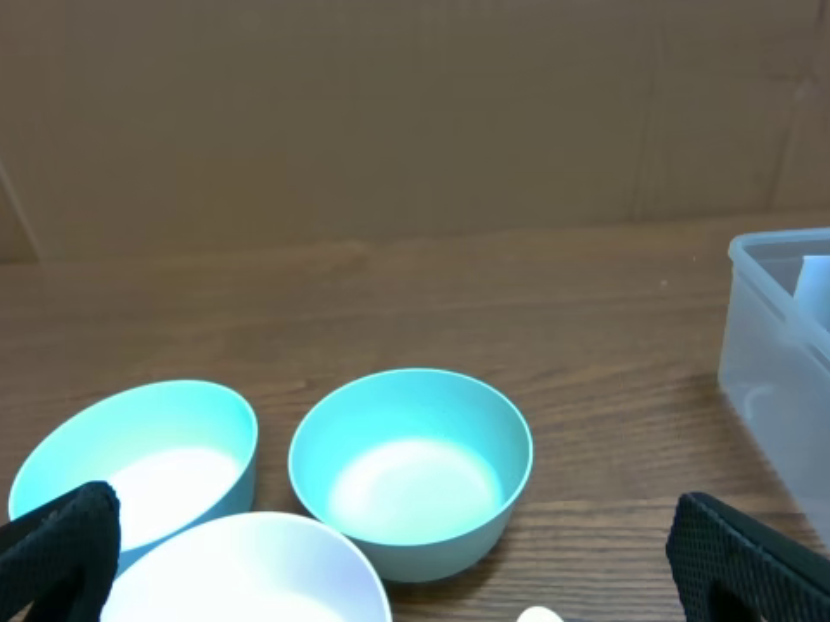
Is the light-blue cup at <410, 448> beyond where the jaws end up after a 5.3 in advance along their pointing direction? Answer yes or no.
yes
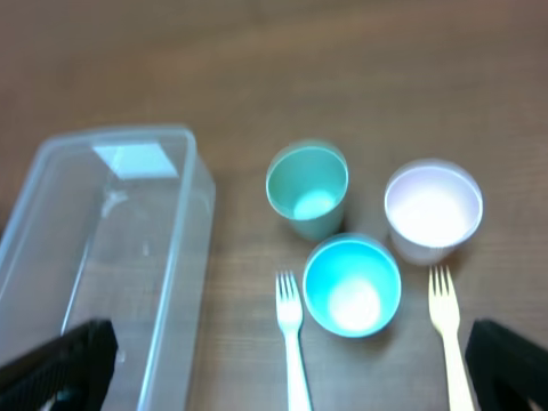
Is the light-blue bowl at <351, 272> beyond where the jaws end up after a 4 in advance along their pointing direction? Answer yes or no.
yes
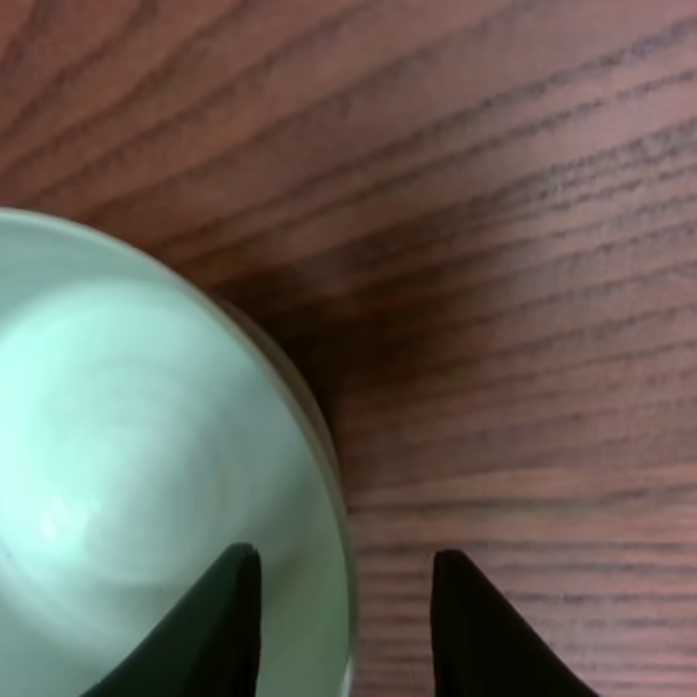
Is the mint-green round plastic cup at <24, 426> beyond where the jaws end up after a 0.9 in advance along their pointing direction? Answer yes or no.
yes
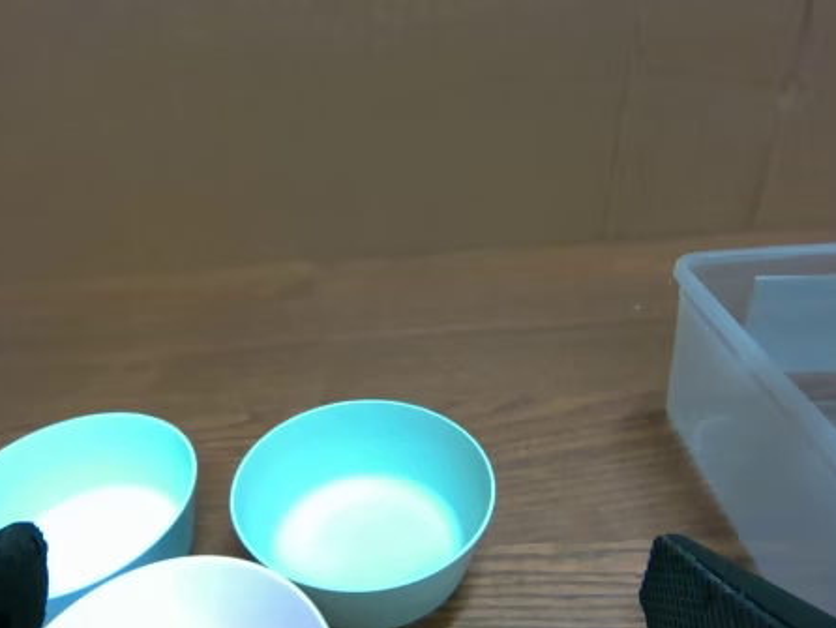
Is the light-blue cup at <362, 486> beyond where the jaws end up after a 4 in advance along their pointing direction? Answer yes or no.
yes
